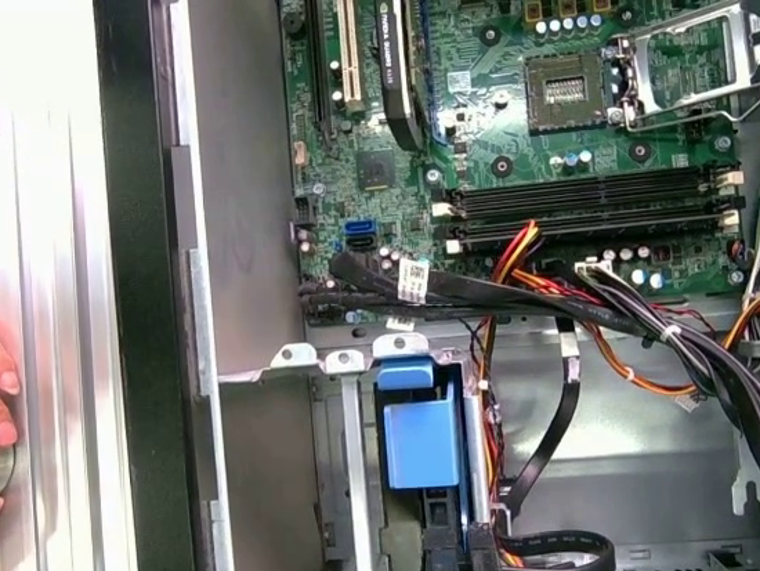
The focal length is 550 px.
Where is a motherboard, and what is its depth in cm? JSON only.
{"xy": [539, 126], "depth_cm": 30.0}
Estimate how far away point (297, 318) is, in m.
0.31
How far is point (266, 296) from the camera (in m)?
0.26
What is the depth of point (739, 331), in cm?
27.1
